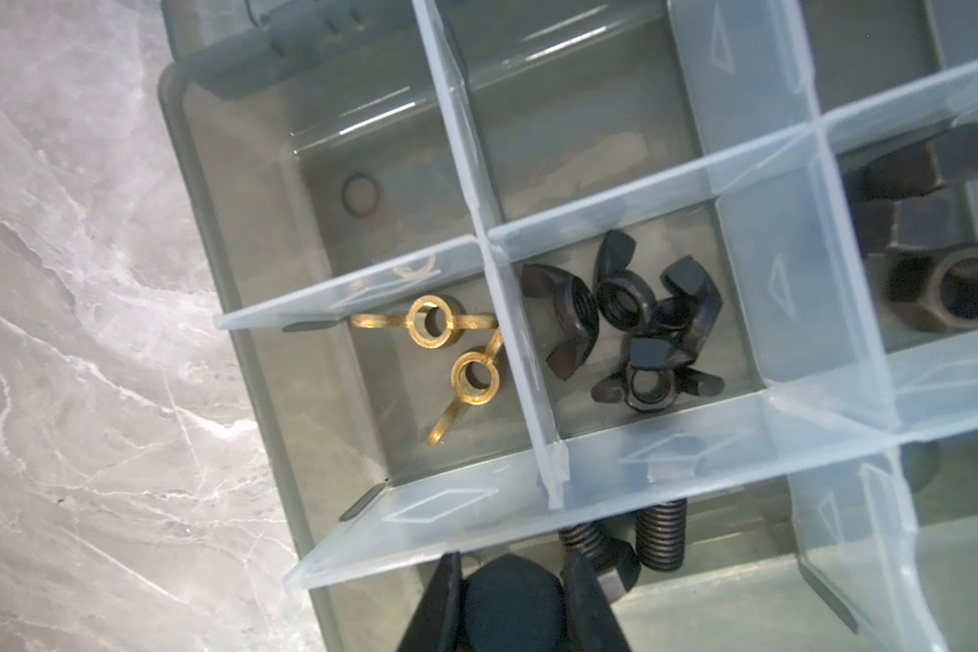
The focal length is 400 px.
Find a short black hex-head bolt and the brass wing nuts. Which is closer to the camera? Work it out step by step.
Short black hex-head bolt: at (513, 617), depth ≈ 7.7 cm
Brass wing nuts: at (416, 334), depth ≈ 14.1 cm
Comparison: 7.7 < 14.1
Answer: short black hex-head bolt
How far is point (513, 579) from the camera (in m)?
0.081
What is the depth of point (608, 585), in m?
0.127
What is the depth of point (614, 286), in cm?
13.3
